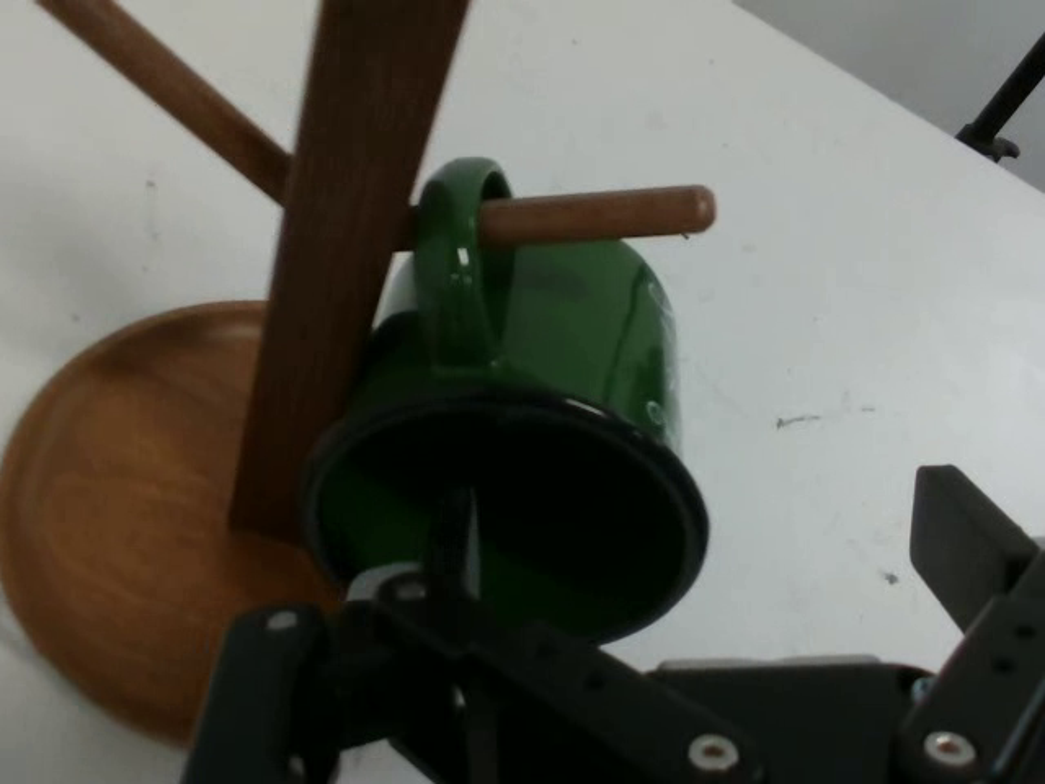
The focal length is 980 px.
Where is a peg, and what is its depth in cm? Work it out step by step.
Location: (596, 214)
Endpoints: (482, 224), (715, 208)
Span in pixels = √((715 - 482)² + (224 - 208)²) = 234 px
Actual span ≈ 4.4 cm
Distance = focal length · actual span / span in pixels = 980 · 4.4 / 234 = 18.4 cm
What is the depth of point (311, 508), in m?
0.212
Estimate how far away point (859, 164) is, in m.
0.519
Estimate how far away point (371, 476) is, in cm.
23.7
